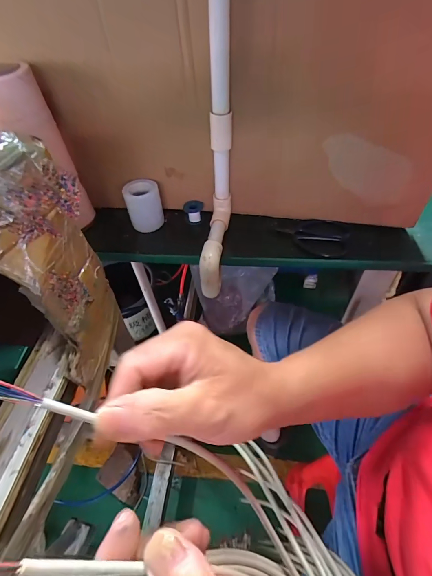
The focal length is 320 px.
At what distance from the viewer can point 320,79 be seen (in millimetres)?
267

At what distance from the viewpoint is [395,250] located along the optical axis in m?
0.428

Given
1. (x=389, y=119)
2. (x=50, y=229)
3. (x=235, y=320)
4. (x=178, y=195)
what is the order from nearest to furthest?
(x=50, y=229)
(x=389, y=119)
(x=178, y=195)
(x=235, y=320)

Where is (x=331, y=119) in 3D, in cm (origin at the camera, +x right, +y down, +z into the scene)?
(12.0, -17.5, 32.8)

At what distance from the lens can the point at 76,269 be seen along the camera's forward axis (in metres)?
0.316

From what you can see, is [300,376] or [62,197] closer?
[300,376]

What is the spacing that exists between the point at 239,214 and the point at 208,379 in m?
0.355

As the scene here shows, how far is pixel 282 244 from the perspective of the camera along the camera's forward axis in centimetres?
45.3

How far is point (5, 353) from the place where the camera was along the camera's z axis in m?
0.291

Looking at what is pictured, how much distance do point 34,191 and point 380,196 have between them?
0.410m

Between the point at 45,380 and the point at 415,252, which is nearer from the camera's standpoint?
the point at 45,380

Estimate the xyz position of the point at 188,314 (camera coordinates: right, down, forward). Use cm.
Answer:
(-8.9, 8.6, 103.8)

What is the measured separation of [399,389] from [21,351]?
1.133 ft

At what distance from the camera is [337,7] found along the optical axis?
182 mm

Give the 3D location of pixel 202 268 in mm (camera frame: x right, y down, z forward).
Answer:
(-18, -27, 424)

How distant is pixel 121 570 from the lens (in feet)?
0.463

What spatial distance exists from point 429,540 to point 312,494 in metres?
0.586

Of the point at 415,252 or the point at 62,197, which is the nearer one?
the point at 62,197

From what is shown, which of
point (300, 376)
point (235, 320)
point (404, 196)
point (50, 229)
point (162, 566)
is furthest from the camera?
point (235, 320)

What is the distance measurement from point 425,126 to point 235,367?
0.346 metres

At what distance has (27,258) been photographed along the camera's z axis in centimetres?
26.6

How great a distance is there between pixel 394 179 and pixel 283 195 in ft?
0.463

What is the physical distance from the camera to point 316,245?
44.0 cm
